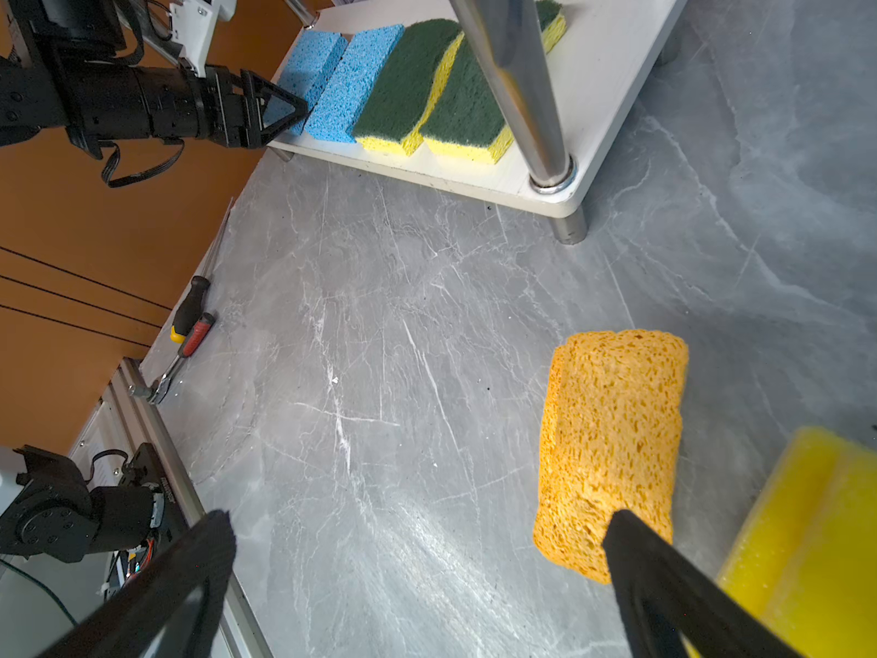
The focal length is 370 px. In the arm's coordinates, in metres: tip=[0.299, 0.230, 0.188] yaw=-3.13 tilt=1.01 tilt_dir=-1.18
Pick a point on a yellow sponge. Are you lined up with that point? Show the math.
Yellow sponge: pixel (609, 437)
Where the gripper would land if lowered vertically: (534, 514)
Gap right in the picture ≈ 0.040 m
Gap up in the picture ≈ 0.032 m
Picture right, in the arm's axes = (cos(yaw), sin(yaw)) = (cos(-3.13), sin(-3.13)) = (-1.000, -0.012)
Picture up, in the arm's axes = (-sin(yaw), cos(yaw)) = (0.012, -1.000)
Move = gap right * picture right + gap up * picture up = 0.040 * (-1.000, -0.012) + 0.032 * (0.012, -1.000) = (-0.040, -0.032) m
Target = tip + move = (0.299, 0.230) + (-0.040, -0.032) = (0.259, 0.198) m
Distance to move = sqrt((-0.040)^2 + (-0.032)^2) = 0.051 m
Lined up (within 0.02 m)? 0.051 >= 0.02, so no
